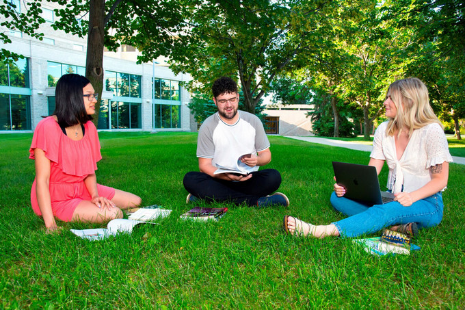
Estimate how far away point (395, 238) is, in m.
2.609
